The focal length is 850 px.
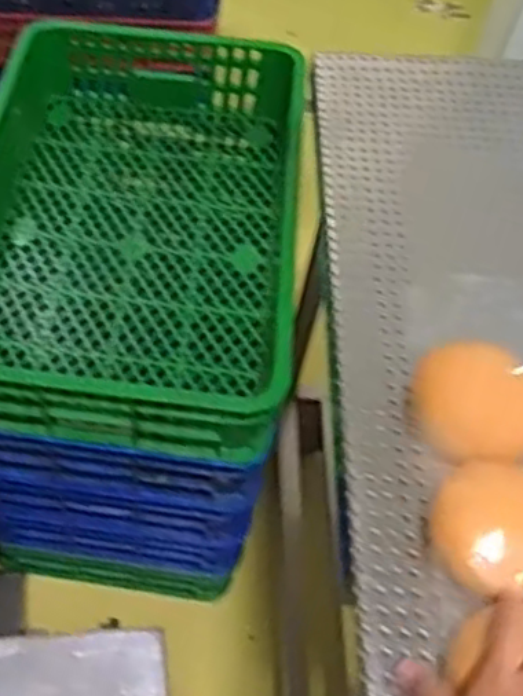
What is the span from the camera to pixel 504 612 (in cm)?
59.6

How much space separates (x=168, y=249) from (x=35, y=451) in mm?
339

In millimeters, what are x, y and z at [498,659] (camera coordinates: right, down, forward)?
(142, 189, 566)

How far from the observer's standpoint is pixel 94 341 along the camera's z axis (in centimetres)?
108.3

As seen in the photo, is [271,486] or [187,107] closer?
[187,107]

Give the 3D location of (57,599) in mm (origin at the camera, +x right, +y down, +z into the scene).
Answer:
(-353, 423, 1457)

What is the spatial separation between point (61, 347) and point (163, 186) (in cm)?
32.3

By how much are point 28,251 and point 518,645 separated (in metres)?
0.806

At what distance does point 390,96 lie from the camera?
95.6cm

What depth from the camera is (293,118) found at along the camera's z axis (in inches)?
46.66

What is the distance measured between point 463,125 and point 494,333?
323 mm

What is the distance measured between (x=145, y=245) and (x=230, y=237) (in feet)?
0.405

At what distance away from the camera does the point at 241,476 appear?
1.094 m

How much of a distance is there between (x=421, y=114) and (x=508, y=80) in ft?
0.412

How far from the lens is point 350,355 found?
748 millimetres

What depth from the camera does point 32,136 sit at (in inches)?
49.16

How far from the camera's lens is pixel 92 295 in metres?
1.120

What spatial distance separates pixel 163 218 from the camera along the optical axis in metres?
1.217

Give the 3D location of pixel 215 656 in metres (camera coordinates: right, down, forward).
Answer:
(-0.084, 0.499, 1.443)
